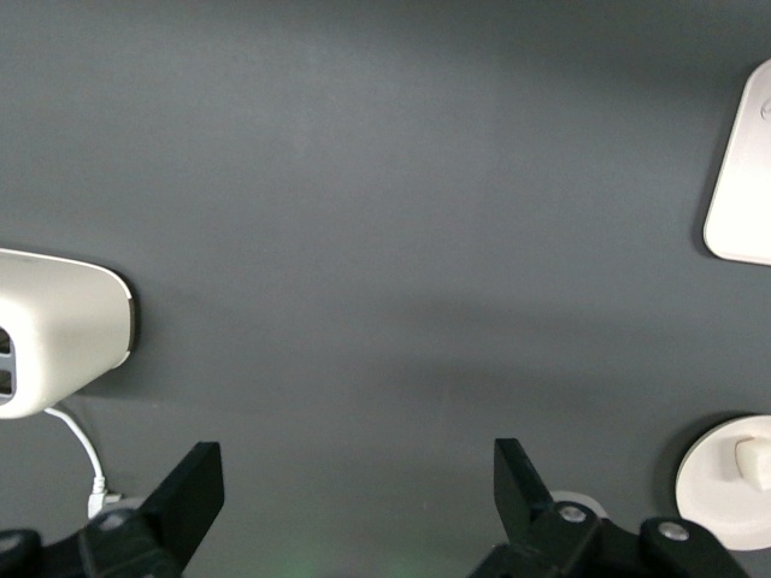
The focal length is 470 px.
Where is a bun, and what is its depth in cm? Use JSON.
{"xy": [752, 458], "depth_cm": 60.3}
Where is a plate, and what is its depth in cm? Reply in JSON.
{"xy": [710, 483], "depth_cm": 61.9}
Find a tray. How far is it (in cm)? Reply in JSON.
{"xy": [742, 181], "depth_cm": 53.3}
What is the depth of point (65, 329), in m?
0.455
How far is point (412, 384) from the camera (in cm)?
60.4
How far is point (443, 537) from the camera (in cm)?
65.7
